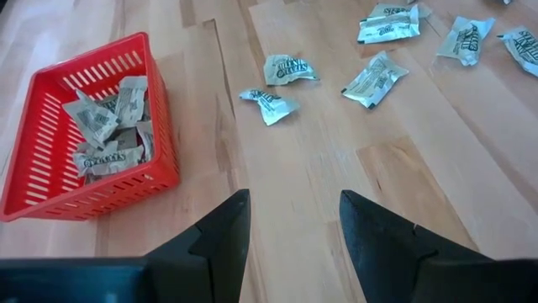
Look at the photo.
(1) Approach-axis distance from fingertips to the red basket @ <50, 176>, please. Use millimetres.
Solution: 99 mm
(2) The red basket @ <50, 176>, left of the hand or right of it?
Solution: left
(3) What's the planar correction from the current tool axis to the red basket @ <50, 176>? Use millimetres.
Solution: left by 187 mm, then down by 35 mm
